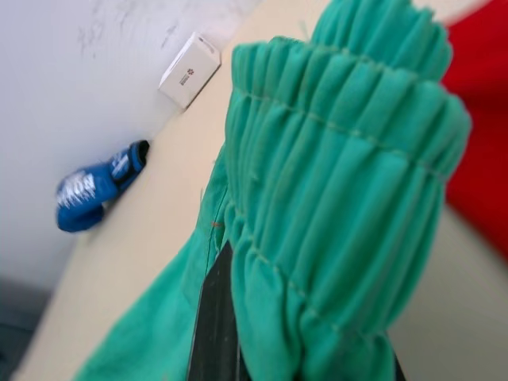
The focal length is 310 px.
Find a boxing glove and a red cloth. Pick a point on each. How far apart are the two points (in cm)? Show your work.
Boxing glove: pixel (96, 184), depth ≈ 71.1 cm
Red cloth: pixel (477, 75), depth ≈ 15.6 cm
Gap across the image ≈ 47.7 cm
Depth gap = 71.1 − 15.6 = 55.5 cm
Distance = √(gap across the image² + depth gap²) = √(47.7² + 55.5²) = 73.2 cm
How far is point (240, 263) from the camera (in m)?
0.07
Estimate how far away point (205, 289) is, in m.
0.07
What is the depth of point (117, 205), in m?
0.72
